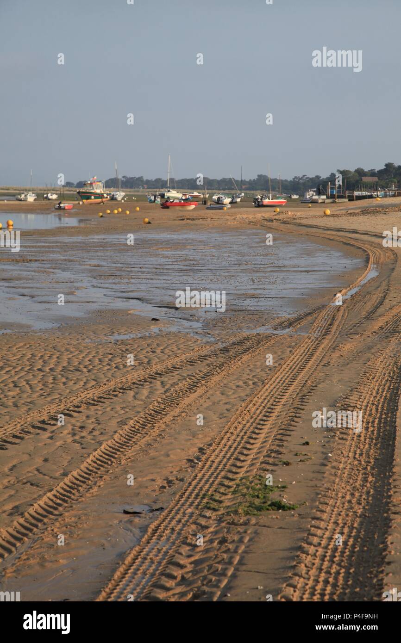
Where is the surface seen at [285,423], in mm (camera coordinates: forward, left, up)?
(6730, -900, -1076)

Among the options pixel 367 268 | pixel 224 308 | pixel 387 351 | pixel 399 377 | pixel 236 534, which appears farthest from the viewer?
pixel 367 268

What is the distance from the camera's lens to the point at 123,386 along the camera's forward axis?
8.37 metres

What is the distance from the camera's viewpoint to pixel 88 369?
926 centimetres

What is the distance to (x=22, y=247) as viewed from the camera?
1228 inches

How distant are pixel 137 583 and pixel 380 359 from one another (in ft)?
20.4

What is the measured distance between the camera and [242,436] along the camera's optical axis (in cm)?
641

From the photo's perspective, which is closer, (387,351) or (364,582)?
(364,582)

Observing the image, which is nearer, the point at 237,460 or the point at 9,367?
the point at 237,460

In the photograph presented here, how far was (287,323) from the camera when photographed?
12523 millimetres

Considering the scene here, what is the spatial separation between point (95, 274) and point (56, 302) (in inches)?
216

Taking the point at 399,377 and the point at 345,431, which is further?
the point at 399,377

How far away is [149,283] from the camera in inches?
732

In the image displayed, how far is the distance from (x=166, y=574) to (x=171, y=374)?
4992mm

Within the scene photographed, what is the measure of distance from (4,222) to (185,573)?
5484cm

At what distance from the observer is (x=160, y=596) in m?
3.84

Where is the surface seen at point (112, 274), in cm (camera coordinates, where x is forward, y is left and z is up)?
(2067, 284, 152)

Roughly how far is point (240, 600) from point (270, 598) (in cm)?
18

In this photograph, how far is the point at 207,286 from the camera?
17.7 meters

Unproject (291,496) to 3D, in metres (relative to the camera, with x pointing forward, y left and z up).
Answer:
(5.04, -0.72, -1.38)

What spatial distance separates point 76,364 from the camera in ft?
31.4

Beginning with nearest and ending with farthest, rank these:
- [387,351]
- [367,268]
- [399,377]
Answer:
[399,377] < [387,351] < [367,268]

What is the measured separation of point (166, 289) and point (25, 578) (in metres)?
13.4
